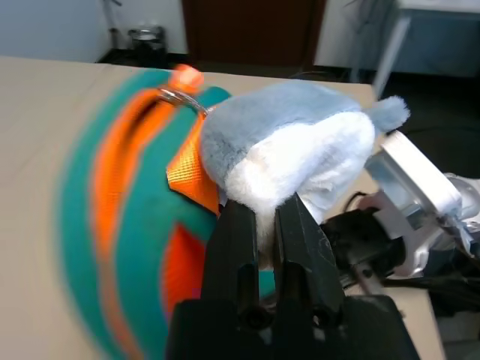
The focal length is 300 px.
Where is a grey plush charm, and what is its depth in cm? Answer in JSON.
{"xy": [279, 140], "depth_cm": 10.3}
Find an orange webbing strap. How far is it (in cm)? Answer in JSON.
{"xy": [115, 166], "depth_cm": 13.7}
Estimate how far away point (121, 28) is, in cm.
217.0
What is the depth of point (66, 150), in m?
0.49
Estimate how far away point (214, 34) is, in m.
2.13
